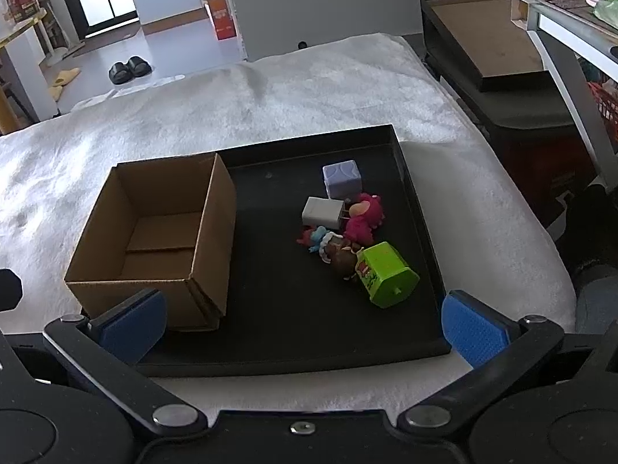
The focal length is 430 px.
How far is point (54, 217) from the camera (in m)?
0.602
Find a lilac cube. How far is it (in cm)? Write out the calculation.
Pixel: (340, 177)
Edges: (339, 162), (346, 200)
Size in pixels = sqrt((346 - 339)^2 + (200 - 162)^2) = 39 px
Actual size: about 4.5 cm
Depth = focal length * actual size / size in pixels = 430 * 4.5 / 39 = 49.6 cm
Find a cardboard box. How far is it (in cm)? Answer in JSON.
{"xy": [158, 226], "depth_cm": 52.6}
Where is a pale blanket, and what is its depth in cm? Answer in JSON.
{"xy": [11, 202], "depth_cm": 67.3}
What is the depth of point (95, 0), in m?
2.830
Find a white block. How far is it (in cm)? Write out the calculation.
Pixel: (318, 213)
Edges: (303, 210), (341, 216)
Size in pixels = sqrt((341 - 303)^2 + (216 - 210)^2) = 38 px
Actual size: about 4.5 cm
Depth = focal length * actual size / size in pixels = 430 * 4.5 / 38 = 50.9 cm
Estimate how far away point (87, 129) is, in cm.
83.1
